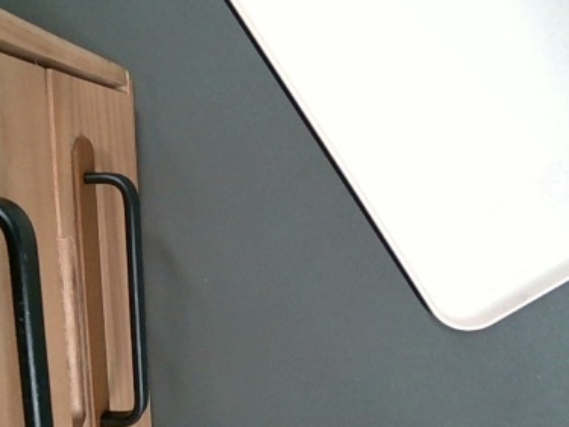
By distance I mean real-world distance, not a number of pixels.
<question>What's the as-the-crow-flies distance from point <413, 61> to point <525, 240>? A rough figure will do.</question>
<answer>17 cm.</answer>
<question>distance point <314, 169> and the matching handle located at <137, 303>
A rough figure will do.</question>
<answer>19 cm.</answer>
<question>At what distance from the camera does the matching handle located at <137, 303> appear? A rough figure will do.</question>
<answer>37 cm.</answer>
<question>how far away is point <117, 222> from the camera in this shot
A rough figure will do.</question>
<answer>41 cm.</answer>
<question>the depth at point <413, 61>? A rough figure will do.</question>
<answer>47 cm.</answer>
<question>Give the 3D distance separating point <132, 128> and point <509, 298>. A rough figure will do.</question>
<answer>34 cm.</answer>
